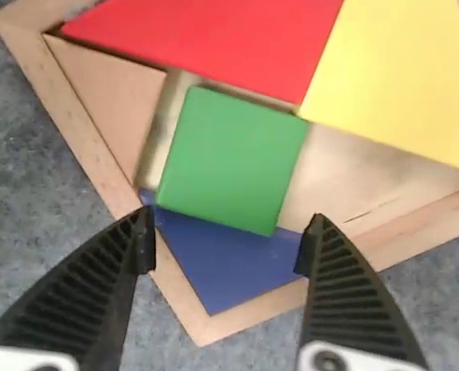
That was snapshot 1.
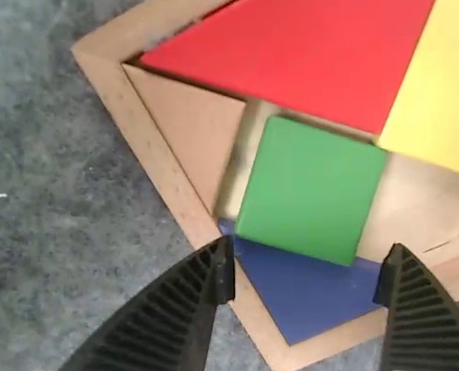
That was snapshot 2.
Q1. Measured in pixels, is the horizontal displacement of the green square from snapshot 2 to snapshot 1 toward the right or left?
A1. Left.

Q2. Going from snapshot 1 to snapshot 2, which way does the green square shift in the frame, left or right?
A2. Right.

